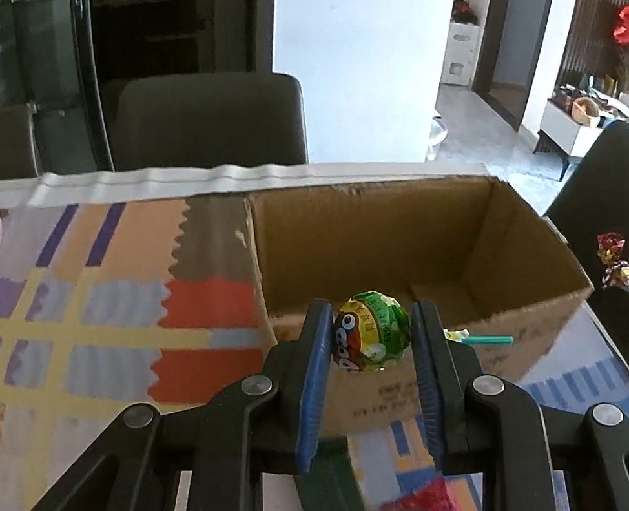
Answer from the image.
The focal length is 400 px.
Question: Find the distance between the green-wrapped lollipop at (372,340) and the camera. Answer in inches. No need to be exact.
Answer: The green-wrapped lollipop at (372,340) sits about 5 in away.

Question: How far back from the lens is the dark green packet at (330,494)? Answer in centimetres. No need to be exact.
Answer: The dark green packet at (330,494) sits about 27 cm away.

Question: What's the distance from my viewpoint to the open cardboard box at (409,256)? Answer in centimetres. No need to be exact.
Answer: Close to 38 cm.

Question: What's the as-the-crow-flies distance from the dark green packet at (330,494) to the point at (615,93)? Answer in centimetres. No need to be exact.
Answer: 281 cm

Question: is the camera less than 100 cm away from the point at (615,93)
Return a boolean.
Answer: false

